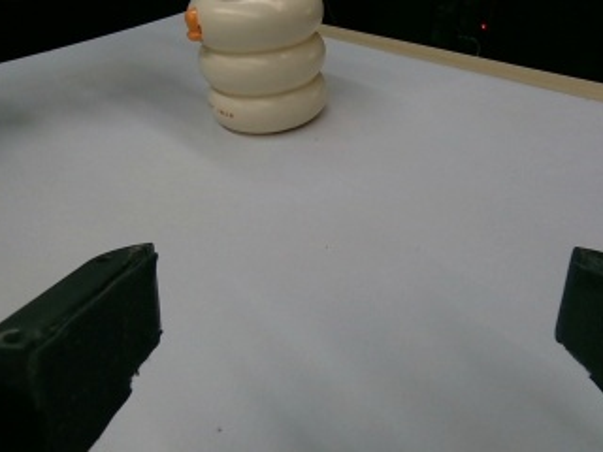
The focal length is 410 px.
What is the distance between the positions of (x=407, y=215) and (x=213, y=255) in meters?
0.118

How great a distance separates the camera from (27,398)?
0.181ft

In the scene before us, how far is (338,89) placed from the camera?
39.7cm

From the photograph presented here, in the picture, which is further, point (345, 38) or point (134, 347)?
point (345, 38)

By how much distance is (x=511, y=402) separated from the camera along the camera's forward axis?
158mm

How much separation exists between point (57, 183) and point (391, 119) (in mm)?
266

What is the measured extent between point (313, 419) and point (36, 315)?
12.7 centimetres

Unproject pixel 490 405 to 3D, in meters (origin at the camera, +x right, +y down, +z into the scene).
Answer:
(0.075, 0.071, 0.158)

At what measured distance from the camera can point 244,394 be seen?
173mm

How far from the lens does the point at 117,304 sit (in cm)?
7.1

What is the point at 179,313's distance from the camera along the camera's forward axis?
0.209 meters

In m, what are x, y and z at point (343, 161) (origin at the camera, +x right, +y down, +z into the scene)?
(0.031, -0.048, 0.301)

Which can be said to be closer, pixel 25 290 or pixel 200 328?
pixel 200 328

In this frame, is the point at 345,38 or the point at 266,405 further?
the point at 345,38

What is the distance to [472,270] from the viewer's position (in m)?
0.211

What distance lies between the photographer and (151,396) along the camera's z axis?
17.7cm

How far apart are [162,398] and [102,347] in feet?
0.403
